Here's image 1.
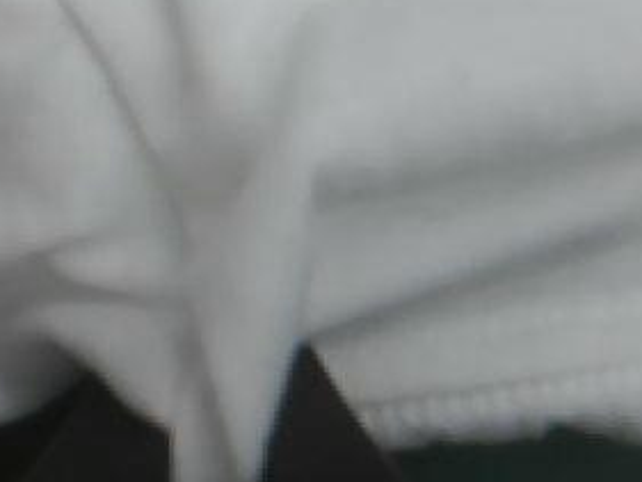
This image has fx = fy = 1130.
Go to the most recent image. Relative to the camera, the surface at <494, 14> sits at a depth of 12.4 centimetres.
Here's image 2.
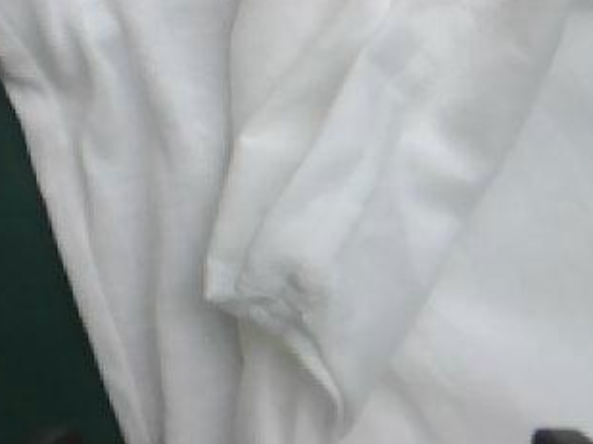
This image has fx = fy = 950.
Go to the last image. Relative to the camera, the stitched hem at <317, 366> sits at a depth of 20.2 centimetres.
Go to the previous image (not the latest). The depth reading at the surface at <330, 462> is 9.0 centimetres.
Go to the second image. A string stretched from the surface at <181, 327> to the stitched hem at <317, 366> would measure 3.9 centimetres.
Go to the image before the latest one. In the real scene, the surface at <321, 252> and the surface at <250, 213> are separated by 0.9 centimetres, point to point.
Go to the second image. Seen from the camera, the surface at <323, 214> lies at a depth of 19.9 centimetres.
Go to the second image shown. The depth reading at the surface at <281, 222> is 19.7 centimetres.
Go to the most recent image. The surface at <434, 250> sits 22.7 centimetres from the camera.
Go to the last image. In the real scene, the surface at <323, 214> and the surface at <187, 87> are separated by 5.0 centimetres, point to point.
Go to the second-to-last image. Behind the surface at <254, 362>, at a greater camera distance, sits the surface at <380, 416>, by 2.1 centimetres.
